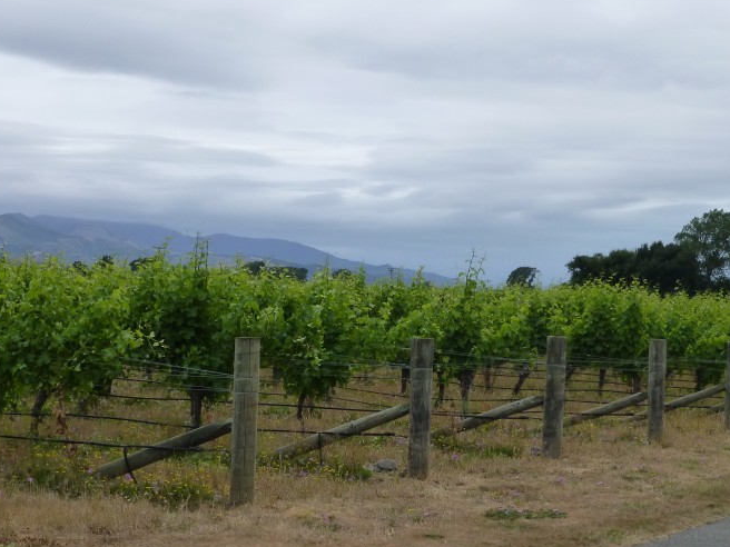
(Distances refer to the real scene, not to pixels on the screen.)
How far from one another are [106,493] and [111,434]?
5.75m

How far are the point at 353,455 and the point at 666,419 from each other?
29.6 feet

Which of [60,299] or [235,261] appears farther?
[235,261]

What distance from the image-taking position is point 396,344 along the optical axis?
21130 millimetres

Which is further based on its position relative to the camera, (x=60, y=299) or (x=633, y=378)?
(x=633, y=378)

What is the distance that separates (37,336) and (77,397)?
5.37 feet

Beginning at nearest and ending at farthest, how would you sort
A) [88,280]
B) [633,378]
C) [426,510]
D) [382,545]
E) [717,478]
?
1. [382,545]
2. [426,510]
3. [717,478]
4. [88,280]
5. [633,378]

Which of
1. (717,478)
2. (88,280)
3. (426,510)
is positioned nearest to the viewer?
(426,510)

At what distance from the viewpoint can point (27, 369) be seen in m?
13.8

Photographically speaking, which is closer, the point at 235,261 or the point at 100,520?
the point at 100,520

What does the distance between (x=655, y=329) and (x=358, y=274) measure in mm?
8141

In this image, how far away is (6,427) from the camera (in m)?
15.3

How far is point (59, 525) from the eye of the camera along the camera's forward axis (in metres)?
8.45

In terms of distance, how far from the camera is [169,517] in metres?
8.96

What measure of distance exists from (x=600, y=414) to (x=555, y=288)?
47.2 ft

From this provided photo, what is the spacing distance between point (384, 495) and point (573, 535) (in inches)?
91.5

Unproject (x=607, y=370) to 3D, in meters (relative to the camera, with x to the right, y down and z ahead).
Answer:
(5.64, 2.27, 26.27)

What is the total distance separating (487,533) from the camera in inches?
351

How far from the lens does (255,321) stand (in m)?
16.4

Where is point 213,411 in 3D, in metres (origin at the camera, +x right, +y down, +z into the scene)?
(-2.41, 2.20, 17.90)

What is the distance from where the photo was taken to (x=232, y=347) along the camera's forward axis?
1658 centimetres

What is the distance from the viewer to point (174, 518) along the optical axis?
352 inches

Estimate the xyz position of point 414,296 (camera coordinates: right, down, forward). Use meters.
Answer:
(1.18, 0.55, 27.01)
